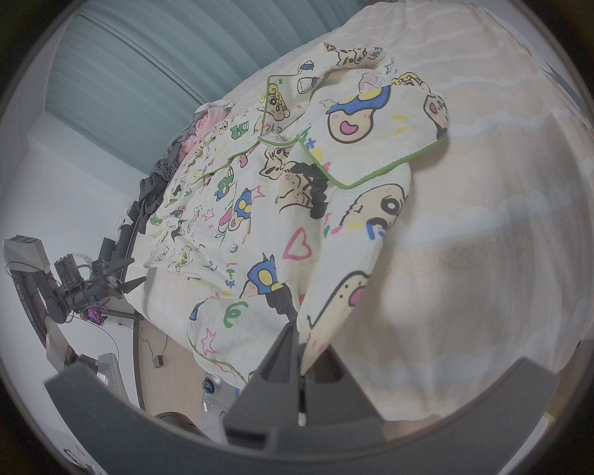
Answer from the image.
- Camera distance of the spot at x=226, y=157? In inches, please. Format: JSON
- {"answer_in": 9.5}
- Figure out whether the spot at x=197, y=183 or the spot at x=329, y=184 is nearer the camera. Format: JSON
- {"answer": "spot at x=329, y=184"}
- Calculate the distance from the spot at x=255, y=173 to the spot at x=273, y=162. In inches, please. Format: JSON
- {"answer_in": 1.0}
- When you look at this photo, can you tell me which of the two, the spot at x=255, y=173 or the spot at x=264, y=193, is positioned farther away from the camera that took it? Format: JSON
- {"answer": "spot at x=255, y=173"}
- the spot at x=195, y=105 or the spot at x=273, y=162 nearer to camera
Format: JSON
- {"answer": "spot at x=273, y=162"}
